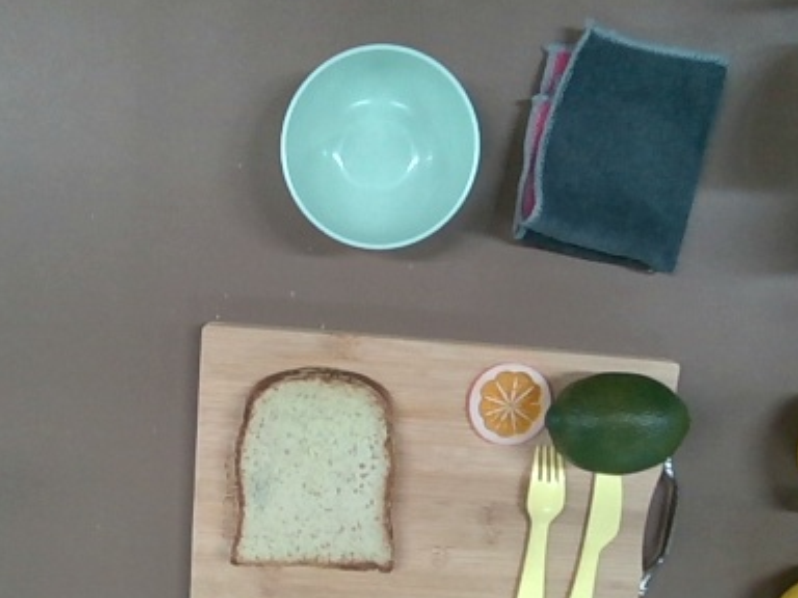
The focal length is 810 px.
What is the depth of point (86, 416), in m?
0.582
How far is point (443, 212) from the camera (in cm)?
50.2
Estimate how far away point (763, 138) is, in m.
0.533
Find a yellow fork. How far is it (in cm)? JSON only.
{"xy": [549, 466], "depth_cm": 56.3}
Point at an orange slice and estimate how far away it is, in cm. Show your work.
Position in the image: (508, 397)
Edges: (509, 364), (509, 443)
Apparent size = 443 - 364 = 79 px
Actual size ≈ 5.6 cm
Distance from the camera = focal length * actual size / apparent size = 810 * 5.6 / 79 = 57.4 cm
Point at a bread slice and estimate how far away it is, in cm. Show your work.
Position in the image: (312, 439)
Edges: (311, 565), (320, 368)
Apparent size = sqrt((320 - 311)^2 + (565 - 368)^2) = 197 px
Actual size ≈ 14.6 cm
Distance from the camera = focal length * actual size / apparent size = 810 * 14.6 / 197 = 60.0 cm
